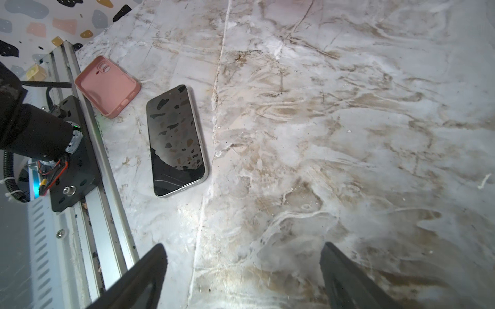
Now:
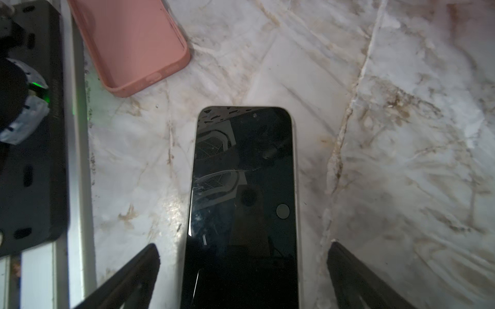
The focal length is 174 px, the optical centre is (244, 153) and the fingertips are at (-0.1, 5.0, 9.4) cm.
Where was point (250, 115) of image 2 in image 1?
[168, 94]
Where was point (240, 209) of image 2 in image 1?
[171, 132]
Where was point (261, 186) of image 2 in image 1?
[179, 120]
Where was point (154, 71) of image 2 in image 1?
[123, 99]
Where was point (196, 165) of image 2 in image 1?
[149, 125]
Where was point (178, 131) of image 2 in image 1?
[141, 119]
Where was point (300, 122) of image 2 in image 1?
[195, 88]
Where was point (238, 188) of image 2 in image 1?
[170, 125]
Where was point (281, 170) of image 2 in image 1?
[185, 109]
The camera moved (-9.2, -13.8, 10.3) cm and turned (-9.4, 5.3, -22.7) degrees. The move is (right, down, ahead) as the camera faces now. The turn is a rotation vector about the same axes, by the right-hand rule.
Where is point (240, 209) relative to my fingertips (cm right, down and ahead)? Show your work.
In image 1: (171, 132)
Lens distortion: small
Corrected for the turn = (171, 132) rotated by (9.4, -5.3, 22.7) degrees = (169, 68)
Shift in y = 68 - 209 = -141 px
Pixels from centre = 68 - 153 = -85 px
Depth = (focal length · move down - pixels from centre · move ahead) / shift = (174 · (-13.8) - (-85) · 10.3) / (-141) = (-2401.2 - (-875.5)) / (-141) = -1525.7 / (-141) = 10.8 cm
Right of the camera ≈ -0.2 cm
Down from the camera ≈ 3.3 cm
Offset = (right, down, depth) - fingertips = (-0.2, 3.3, 10.8) - (-0.1, 5.0, 9.4) = (-0.1, -1.7, 1.4) cm
Between the fingers? no
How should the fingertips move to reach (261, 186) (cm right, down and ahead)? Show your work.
In image 1: (179, 120)
Lens distortion: small
Corrected for the turn = (179, 120) rotated by (9.4, -5.3, 22.7) degrees = (182, 59)
Shift in y = 59 - 186 = -127 px
Pixels from centre = 59 - 153 = -94 px
Depth = (focal length · move down - pixels from centre · move ahead) / shift = (174 · (-13.8) - (-94) · 10.3) / (-127) = (-2401.2 - (-968.2)) / (-127) = -1433 / (-127) = 11.3 cm
Right of the camera = (x - centre x) · depth / focal length = (261 - 244) · 11.3 / 174 = 1.1 cm
Down from the camera = (y - centre y) · depth / focal length = (186 - 153) · 11.3 / 174 = 2.1 cm
Offset = (right, down, depth) - fingertips = (1.1, 2.1, 11.3) - (-0.1, 5.0, 9.4) = (1.2, -2.9, 1.9) cm
Between the fingers? no
